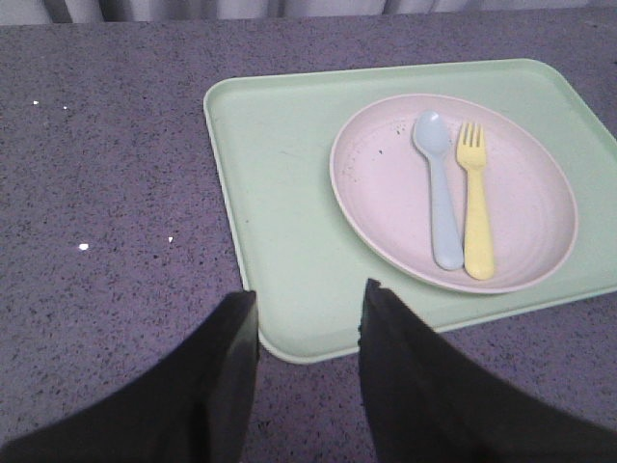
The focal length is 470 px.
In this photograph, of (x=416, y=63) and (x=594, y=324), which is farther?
(x=416, y=63)

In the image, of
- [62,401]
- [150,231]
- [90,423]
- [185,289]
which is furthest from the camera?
[150,231]

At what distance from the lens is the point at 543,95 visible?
0.504 meters

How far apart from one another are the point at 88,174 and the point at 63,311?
11.2 centimetres

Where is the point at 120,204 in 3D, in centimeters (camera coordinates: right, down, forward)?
(-14.0, -0.4, 35.4)

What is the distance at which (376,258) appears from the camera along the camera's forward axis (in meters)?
0.355

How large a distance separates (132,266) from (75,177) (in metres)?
0.092

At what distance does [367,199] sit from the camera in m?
0.382

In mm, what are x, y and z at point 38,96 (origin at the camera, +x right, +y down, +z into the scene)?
(-230, -96, 404)

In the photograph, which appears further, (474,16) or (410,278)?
(474,16)

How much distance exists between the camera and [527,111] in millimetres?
485

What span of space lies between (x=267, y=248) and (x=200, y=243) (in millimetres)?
49

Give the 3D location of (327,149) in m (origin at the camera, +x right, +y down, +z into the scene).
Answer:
(0.016, -0.053, 0.414)

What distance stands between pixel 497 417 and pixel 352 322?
264 mm

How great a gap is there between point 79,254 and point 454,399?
313 mm

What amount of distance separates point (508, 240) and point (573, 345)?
0.284 ft

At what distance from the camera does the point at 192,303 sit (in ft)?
1.040

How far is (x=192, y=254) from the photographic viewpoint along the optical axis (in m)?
0.338

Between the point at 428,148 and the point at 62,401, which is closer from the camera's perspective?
the point at 62,401

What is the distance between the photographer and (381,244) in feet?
1.167

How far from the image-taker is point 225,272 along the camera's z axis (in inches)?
13.12

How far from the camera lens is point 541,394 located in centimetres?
31.5

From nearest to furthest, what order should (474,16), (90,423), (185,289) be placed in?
(90,423) < (185,289) < (474,16)
